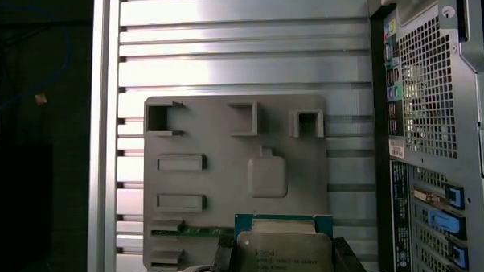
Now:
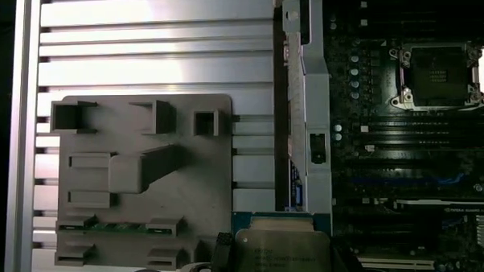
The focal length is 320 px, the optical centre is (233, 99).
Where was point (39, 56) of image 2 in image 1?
[119, 56]
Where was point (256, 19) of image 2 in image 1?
[346, 18]
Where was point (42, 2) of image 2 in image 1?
[121, 1]
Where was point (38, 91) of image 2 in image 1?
[118, 92]
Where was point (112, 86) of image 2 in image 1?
[196, 87]
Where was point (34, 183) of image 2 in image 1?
[117, 186]
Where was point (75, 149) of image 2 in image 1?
[161, 151]
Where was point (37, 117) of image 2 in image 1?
[118, 118]
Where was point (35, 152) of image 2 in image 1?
[117, 154]
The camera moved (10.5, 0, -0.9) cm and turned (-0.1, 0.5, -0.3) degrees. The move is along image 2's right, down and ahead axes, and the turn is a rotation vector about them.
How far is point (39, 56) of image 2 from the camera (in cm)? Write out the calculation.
Match in image 1: (119, 56)
Lens distortion: small
Corrected for the turn = (119, 56) rotated by (0.1, -0.5, 0.3) degrees = (116, 55)
Shift in x = 116 − 39 = 77 px
Pixels from centre = 116 − 233 = -117 px
Depth = (focal length × move right − pixels from centre × move ahead) / shift = (320 × 10.5 − (-117) × (-0.9)) / 77 = (3360 − 105.3) / 77 = 3254.7 / 77 = 42.3 cm
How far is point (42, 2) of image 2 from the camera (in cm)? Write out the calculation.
Match in image 1: (121, 1)
Lens distortion: small
Corrected for the turn = (121, 1) rotated by (0.1, -0.5, 0.3) degrees = (118, -1)
Shift in x = 118 − 42 = 76 px
Pixels from centre = 118 − 233 = -115 px
Depth = (focal length × move right − pixels from centre × move ahead) / shift = (320 × 10.5 − (-115) × (-0.9)) / 76 = (3360 − 103.5) / 76 = 3256.5 / 76 = 42.8 cm
